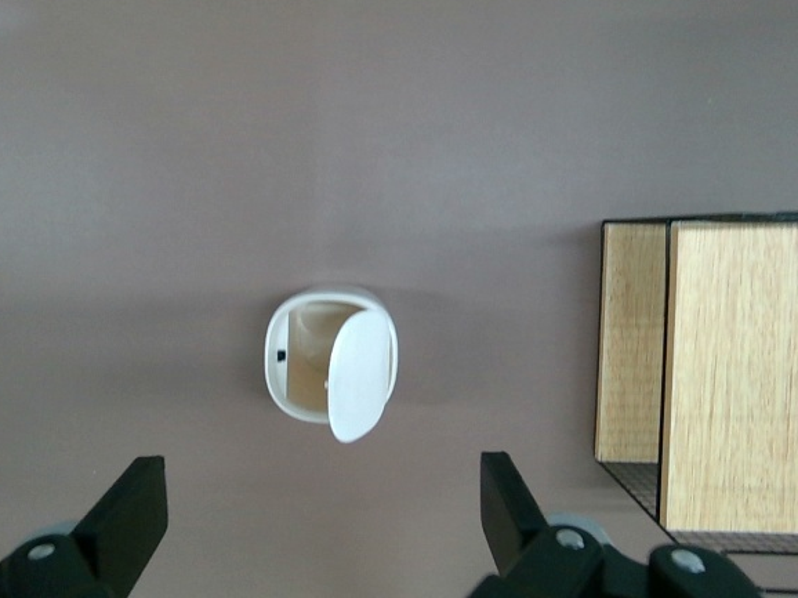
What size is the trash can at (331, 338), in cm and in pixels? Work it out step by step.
Physical size ~ 13.5 cm
Edges: (331, 287), (331, 430)
Apparent size = 430 - 287 = 143 px
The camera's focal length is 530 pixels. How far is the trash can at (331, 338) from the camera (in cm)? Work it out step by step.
Depth = focal length * physical size / apparent size = 530 * 13.5 / 143 = 50.0 cm
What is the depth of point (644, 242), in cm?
62.7
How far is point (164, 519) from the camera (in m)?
0.139
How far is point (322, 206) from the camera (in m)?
0.655
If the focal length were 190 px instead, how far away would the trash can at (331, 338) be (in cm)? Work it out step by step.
Depth = focal length * physical size / apparent size = 190 * 13.5 / 143 = 17.9 cm
